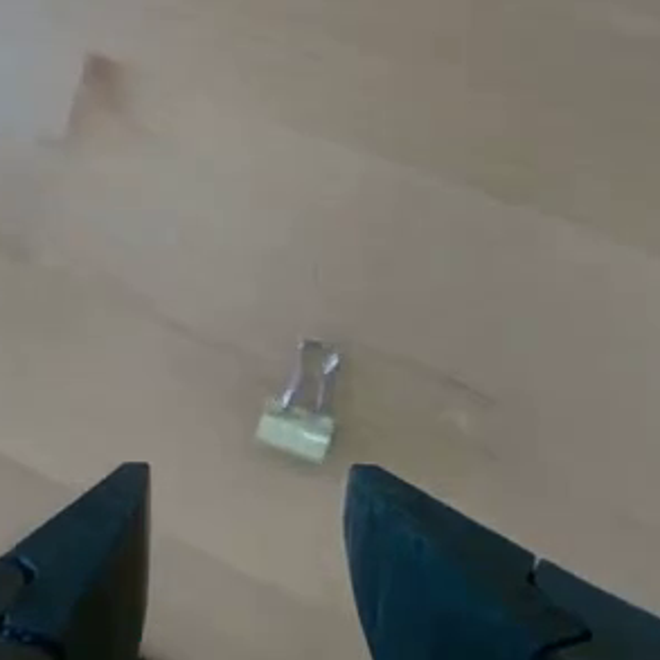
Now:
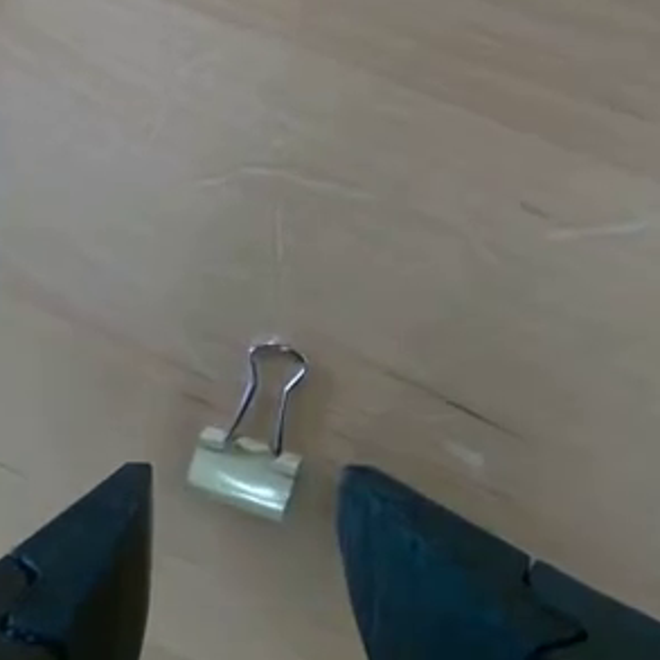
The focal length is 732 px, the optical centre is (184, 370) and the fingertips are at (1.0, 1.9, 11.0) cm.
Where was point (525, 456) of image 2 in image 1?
[512, 423]
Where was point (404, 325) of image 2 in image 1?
[416, 329]
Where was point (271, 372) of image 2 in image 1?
[315, 361]
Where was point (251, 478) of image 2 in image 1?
[300, 435]
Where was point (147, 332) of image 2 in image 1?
[226, 333]
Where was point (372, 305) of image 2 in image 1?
[386, 316]
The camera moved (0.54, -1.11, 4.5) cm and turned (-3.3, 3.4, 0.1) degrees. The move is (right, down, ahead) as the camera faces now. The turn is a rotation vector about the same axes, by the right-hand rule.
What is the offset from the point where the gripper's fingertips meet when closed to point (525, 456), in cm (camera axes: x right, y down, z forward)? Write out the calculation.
Match in image 1: (512, 423)
Lens distortion: small
With the camera's turn undone = (512, 423) rotated by (3.3, -3.4, -0.1) degrees = (460, 379)
Shift in y = 379 − 456 = -77 px
Pixels from centre = 379 − 370 = 9 px
Depth = (focal length × move down − pixels from centre × move ahead) ÷ shift = (732 × (-1.11) − 9 × 4.5) ÷ (-77) = (-812.52 − 40.5) ÷ (-77) = -853.02 ÷ (-77) = 11.1 cm
Right of the camera = (x − centre x) × depth ÷ focal length = (525 − 184) × 11.1 ÷ 732 = 5.2 cm
Down from the camera = (y − centre y) × depth ÷ focal length = (456 − 370) × 11.1 ÷ 732 = 1.3 cm
Offset = (right, down, depth) − fingertips = (5.2, 1.3, 11.1) − (1.0, 1.9, 11.0) = (4.2, -0.6, 0.1) cm
Between the fingers? maybe
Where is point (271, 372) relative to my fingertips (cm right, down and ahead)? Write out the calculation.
Match in image 1: (315, 361)
Lens distortion: small
With the camera's turn undone = (315, 361) rotated by (3.3, -3.4, -0.1) degrees = (271, 319)
Shift in y = 319 − 372 = -53 px
Pixels from centre = 319 − 370 = -51 px
Depth = (focal length × move down − pixels from centre × move ahead) ÷ shift = (732 × (-1.11) − (-51) × 4.5) ÷ (-53) = (-812.52 − (-229.5)) ÷ (-53) = -583.02 ÷ (-53) = 11.0 cm
Right of the camera = (x − centre x) × depth ÷ focal length = (271 − 184) × 11.0 ÷ 732 = 1.3 cm
Down from the camera = (y − centre y) × depth ÷ focal length = (372 − 370) × 11.0 ÷ 732 = 0.0 cm
Offset = (right, down, depth) − fingertips = (1.3, 0.0, 11.0) − (1.0, 1.9, 11.0) = (0.3, -1.9, 0.0) cm
Between the fingers? maybe
